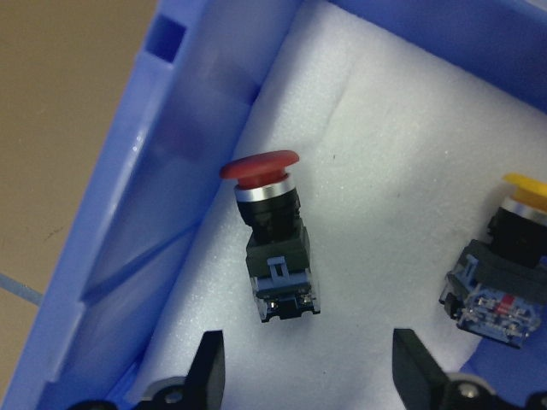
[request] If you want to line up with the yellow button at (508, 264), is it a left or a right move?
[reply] right
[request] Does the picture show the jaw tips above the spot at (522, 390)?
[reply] yes
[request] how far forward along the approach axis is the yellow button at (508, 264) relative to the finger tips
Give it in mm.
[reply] 24
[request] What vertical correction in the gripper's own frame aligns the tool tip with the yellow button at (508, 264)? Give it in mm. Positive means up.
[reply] 28
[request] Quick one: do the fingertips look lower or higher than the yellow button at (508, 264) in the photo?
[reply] lower
